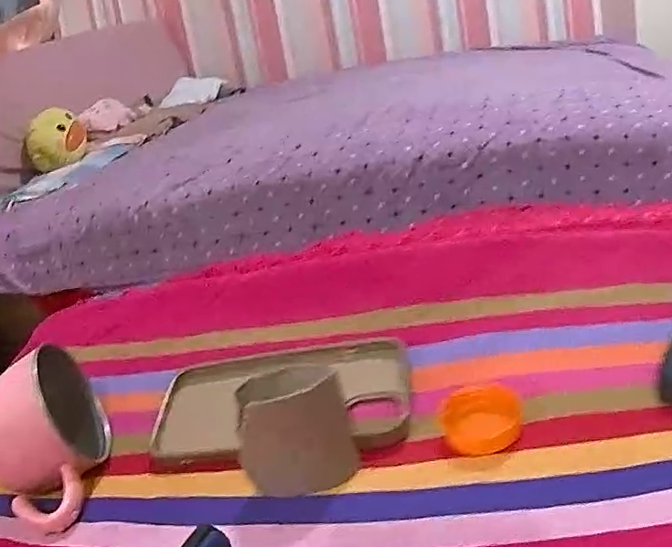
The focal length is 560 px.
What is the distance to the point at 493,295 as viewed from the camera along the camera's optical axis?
1.132 ft

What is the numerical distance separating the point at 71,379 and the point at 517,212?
342 mm

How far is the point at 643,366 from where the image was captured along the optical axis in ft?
0.862

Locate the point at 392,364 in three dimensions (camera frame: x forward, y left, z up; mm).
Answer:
(315, -32, -51)

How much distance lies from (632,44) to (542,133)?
1.505 metres

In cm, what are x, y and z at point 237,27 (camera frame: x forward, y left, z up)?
(283.9, 58.1, 132.9)

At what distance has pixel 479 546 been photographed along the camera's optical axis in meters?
0.199

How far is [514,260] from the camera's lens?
0.367 m

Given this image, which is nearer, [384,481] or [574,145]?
[384,481]

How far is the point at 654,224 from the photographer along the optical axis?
15.15 inches

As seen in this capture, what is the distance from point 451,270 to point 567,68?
134.9 cm

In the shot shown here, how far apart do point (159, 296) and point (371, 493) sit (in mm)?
279

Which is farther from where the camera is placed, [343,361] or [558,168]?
[558,168]

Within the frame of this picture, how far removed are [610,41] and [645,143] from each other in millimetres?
1586

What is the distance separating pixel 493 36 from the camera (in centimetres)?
260.3

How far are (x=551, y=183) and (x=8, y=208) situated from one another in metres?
1.431

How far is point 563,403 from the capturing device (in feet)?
0.843

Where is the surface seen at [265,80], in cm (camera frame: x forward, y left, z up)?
(294.7, 41.3, 104.5)

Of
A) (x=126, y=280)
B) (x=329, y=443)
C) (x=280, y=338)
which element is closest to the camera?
(x=329, y=443)

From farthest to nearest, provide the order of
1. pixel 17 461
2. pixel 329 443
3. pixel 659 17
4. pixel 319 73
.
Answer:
pixel 319 73 > pixel 659 17 > pixel 17 461 > pixel 329 443

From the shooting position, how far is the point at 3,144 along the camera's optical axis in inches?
66.07

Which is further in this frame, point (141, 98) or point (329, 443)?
point (141, 98)

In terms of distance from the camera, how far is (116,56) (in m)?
2.407
